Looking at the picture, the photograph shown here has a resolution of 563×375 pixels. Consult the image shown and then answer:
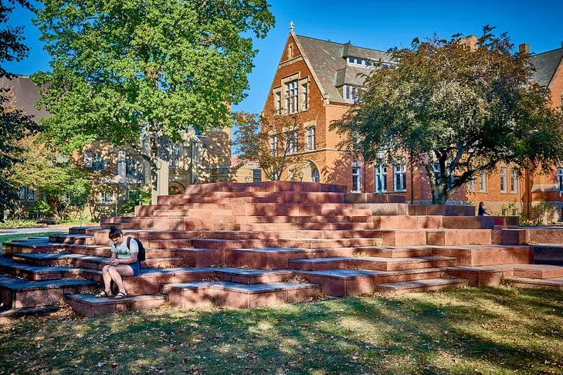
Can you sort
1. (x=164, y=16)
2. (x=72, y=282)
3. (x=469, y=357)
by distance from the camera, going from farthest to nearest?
(x=164, y=16)
(x=72, y=282)
(x=469, y=357)

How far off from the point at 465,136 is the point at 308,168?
67.2 ft

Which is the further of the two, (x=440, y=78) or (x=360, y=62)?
(x=360, y=62)

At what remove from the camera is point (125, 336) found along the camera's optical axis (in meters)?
7.78

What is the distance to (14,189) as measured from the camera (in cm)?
1168

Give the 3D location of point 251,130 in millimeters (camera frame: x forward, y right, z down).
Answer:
(41214, -2386, -4499)

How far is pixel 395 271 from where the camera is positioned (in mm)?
11820

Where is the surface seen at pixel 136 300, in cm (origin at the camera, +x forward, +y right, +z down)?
(960, -268, 209)

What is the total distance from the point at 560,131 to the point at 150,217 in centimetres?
2346

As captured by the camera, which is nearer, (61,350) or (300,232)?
(61,350)

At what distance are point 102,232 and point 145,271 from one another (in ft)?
13.0

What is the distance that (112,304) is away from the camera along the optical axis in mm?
9312

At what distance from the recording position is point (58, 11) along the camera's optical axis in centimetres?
2758

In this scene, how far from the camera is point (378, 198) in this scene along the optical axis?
20.4m

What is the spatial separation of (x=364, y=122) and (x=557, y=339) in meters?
24.1

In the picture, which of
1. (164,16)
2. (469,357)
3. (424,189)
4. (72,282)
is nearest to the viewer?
(469,357)

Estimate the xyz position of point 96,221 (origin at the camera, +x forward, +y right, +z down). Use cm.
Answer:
(4648, -1657, 300)

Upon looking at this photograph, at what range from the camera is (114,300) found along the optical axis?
9390mm

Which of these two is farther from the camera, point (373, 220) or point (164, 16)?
point (164, 16)

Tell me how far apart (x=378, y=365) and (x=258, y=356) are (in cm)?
155

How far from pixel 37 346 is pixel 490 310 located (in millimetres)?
7414

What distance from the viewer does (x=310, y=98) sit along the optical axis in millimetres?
47371

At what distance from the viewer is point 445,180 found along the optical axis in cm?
3010
